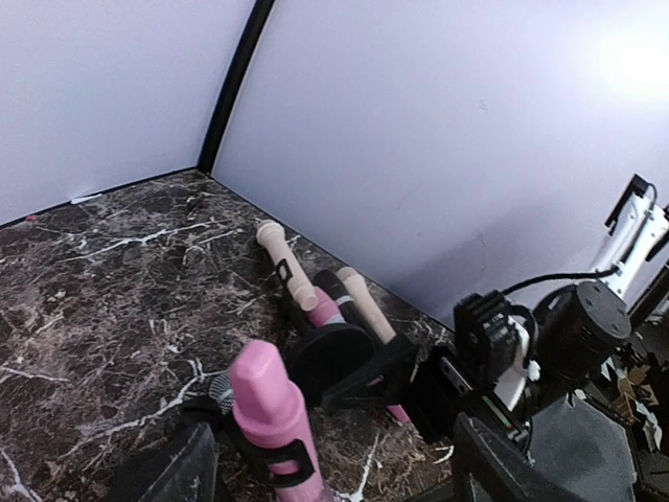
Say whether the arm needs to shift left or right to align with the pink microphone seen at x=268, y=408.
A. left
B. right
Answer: A
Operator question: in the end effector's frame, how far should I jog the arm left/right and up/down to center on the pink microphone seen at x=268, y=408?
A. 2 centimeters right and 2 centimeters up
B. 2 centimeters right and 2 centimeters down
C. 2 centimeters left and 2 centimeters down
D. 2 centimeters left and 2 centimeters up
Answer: C
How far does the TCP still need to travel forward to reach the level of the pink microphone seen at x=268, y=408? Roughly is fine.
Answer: 3 centimeters
